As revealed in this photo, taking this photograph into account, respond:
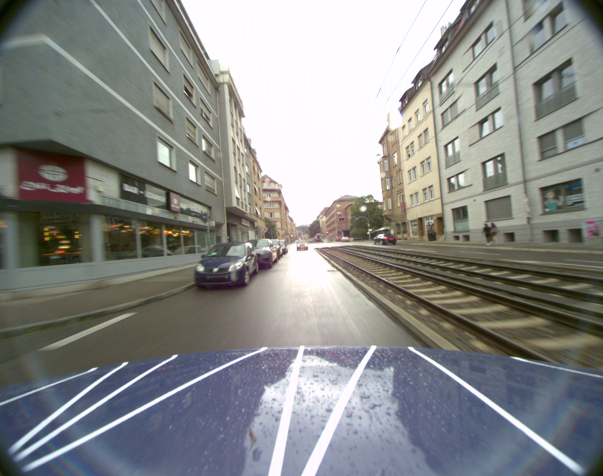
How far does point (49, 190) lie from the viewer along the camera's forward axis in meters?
6.38

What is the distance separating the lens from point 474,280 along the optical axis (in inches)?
267

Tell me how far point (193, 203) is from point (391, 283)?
12.7m

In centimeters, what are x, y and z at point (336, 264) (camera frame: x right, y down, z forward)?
(203, 145, 1270)

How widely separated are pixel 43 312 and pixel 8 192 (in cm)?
372

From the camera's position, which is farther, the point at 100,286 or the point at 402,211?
the point at 402,211

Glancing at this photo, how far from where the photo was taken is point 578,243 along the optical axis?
12.8m

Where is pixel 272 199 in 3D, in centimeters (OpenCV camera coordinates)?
(-950, -1284, 6626)

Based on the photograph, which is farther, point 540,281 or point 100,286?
point 100,286

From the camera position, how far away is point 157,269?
9598 millimetres

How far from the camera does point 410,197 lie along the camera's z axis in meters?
31.0

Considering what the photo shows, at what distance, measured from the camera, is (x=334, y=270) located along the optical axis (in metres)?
10.8

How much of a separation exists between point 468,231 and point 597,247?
9.22 metres

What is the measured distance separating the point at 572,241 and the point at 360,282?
1517 cm

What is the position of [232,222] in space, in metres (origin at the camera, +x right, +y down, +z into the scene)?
(-7.08, -1.80, 21.32)

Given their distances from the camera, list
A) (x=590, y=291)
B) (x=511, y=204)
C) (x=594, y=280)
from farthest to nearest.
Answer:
(x=511, y=204) > (x=594, y=280) > (x=590, y=291)

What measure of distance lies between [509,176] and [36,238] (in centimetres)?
2583

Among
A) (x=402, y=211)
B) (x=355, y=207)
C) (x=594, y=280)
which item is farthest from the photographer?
(x=355, y=207)

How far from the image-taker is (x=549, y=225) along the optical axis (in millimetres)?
13764

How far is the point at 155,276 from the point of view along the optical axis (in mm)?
9470

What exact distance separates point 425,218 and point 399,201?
7794 millimetres

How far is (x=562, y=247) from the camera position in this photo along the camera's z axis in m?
12.3

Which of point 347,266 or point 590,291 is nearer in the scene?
point 590,291
